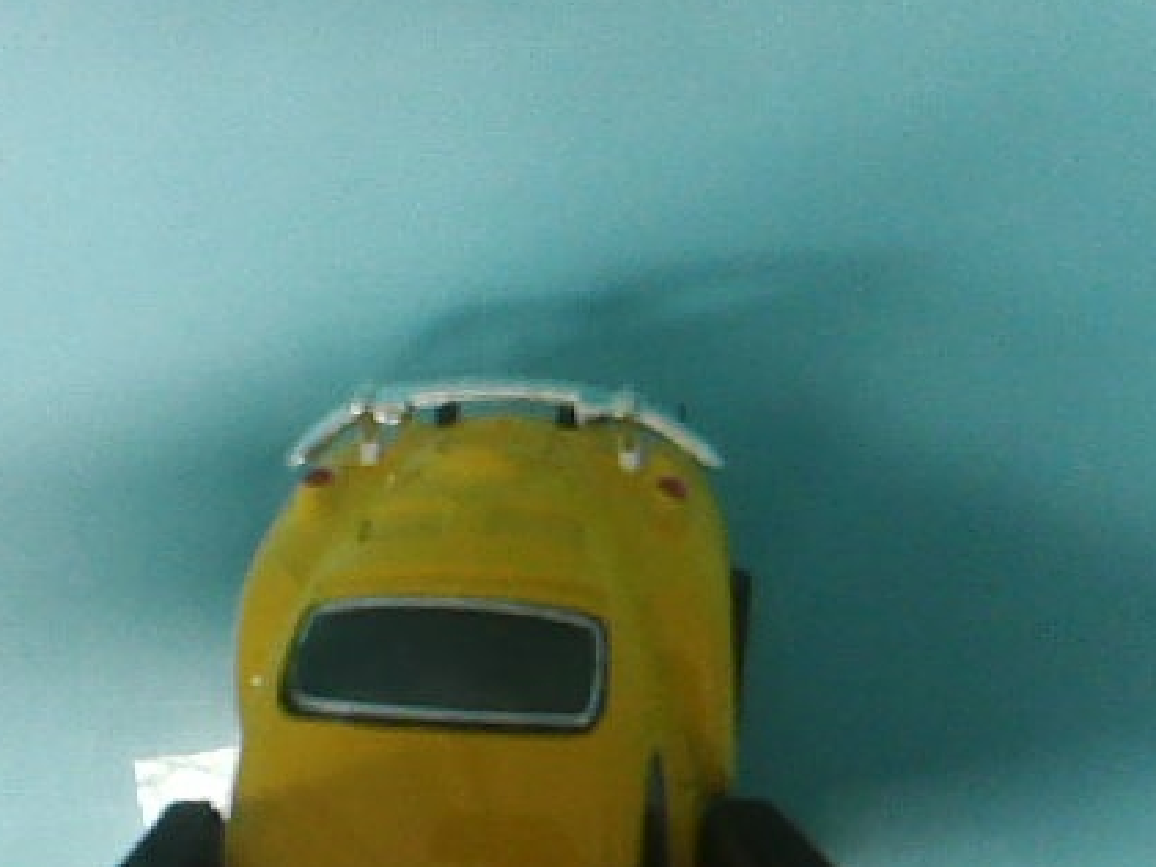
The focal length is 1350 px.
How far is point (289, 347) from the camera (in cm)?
14.6
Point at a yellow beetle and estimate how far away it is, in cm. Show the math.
Location: (484, 621)
Edges: (230, 831), (694, 853)
Span in the image = sqrt((694 - 230)**2 + (853 - 831)**2) = 465 px
True span ~ 3.6 cm
Distance = focal length * true span / span in the image = 1350 * 3.6 / 465 = 10.5 cm
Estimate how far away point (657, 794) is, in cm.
10.5
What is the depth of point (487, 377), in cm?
14.4
